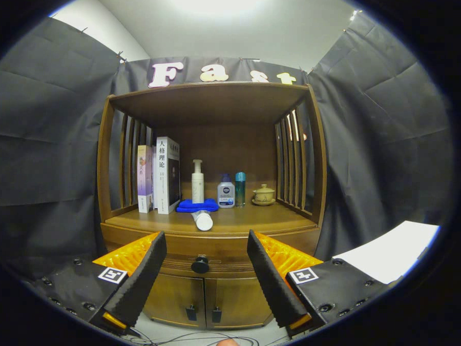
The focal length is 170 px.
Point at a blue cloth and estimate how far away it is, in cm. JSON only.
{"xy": [187, 206], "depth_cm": 52.2}
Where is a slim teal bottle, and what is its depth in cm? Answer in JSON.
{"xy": [239, 177], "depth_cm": 58.3}
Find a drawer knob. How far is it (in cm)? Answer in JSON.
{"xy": [201, 264], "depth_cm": 27.5}
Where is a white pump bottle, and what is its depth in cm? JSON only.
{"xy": [196, 177], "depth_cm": 58.8}
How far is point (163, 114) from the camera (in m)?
0.548
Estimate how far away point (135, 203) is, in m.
0.525
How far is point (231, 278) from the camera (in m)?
0.303
